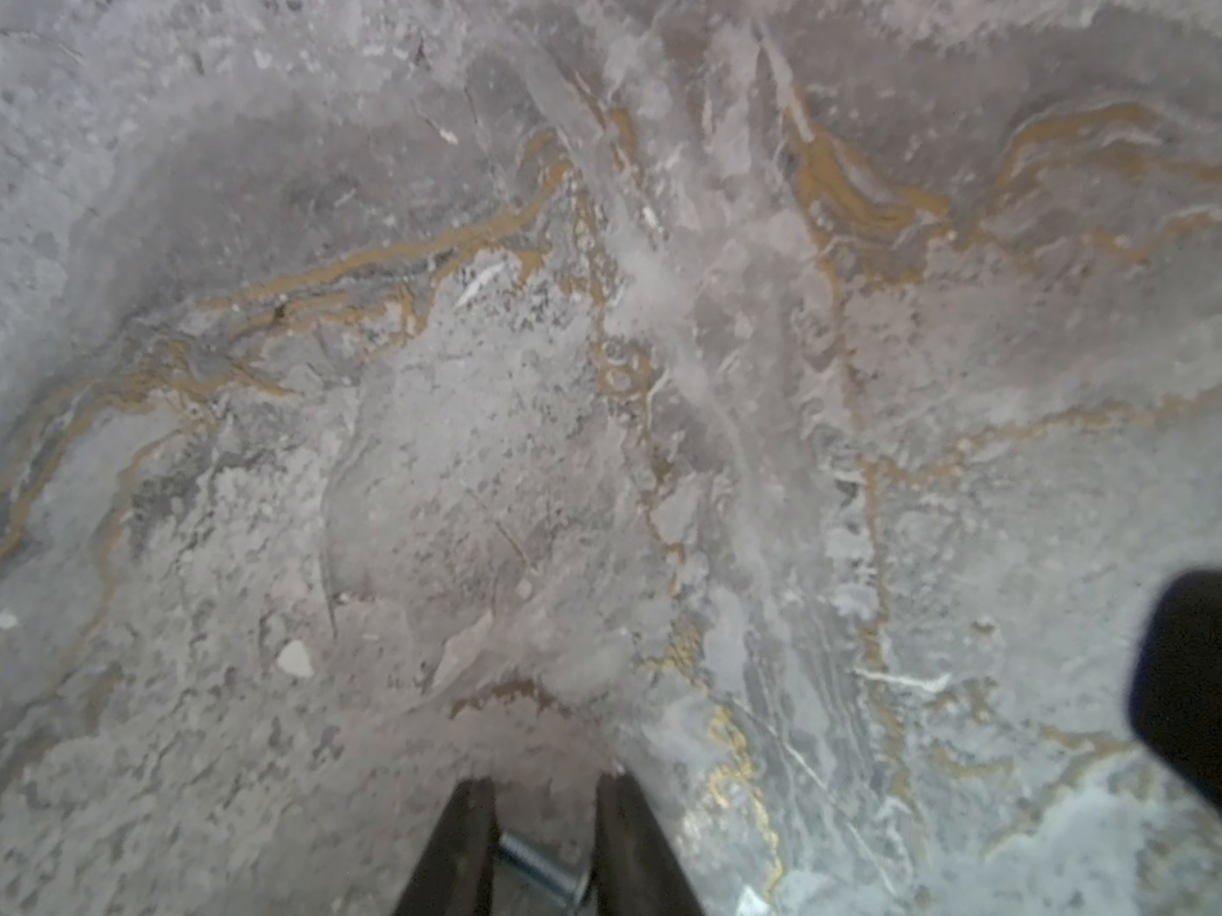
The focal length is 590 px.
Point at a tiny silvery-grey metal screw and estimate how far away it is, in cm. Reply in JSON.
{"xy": [562, 884], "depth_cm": 9.3}
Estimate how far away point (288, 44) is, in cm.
9.4
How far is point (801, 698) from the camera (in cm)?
9.7
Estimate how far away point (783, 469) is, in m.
0.098
